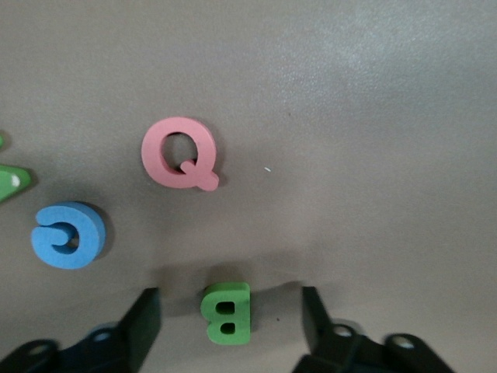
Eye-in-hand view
Question: Camera distance of the blue letter at (68, 235)? A rough figure will do. Write numbers in words.
Answer: Fourteen centimetres

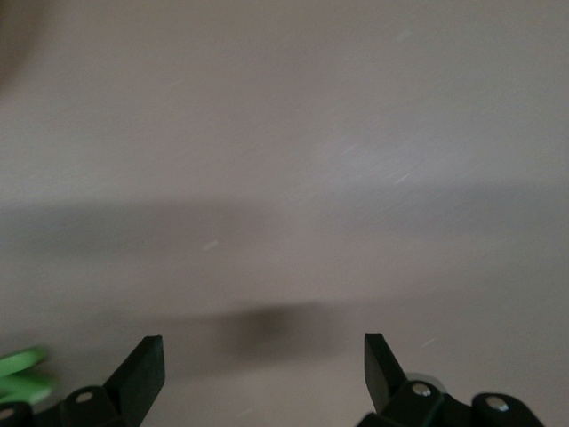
Question: Camera distance of the green scrap at (22, 374)? A rough figure will do. Write numbers in words.
Answer: Nineteen centimetres

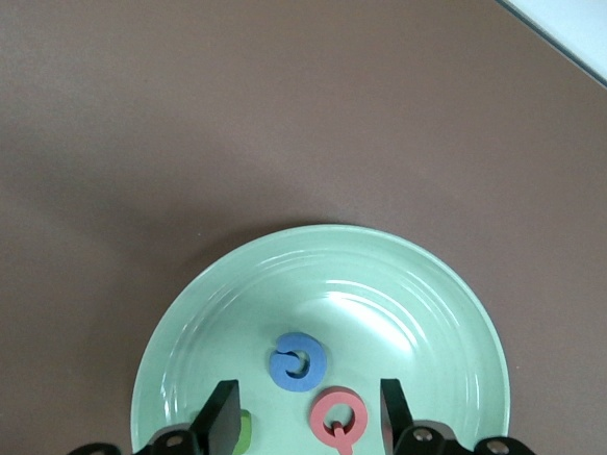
Question: Camera distance of the mint green plate at (437, 302)? A rough figure will do. Write numbers in words.
Answer: Twenty-two centimetres

